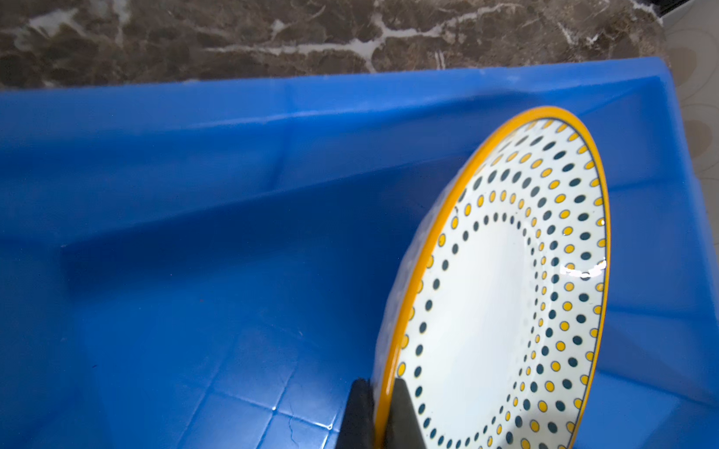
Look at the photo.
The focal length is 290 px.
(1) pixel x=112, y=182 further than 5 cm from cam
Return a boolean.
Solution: true
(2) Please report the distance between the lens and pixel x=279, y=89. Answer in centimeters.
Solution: approx. 8.4 cm
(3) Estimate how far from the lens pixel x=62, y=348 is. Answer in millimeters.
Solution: approx. 123 mm
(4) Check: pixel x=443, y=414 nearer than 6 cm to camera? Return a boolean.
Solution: false
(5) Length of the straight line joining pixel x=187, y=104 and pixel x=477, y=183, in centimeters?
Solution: approx. 11.0 cm
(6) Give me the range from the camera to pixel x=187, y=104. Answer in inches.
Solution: approx. 3.0 in
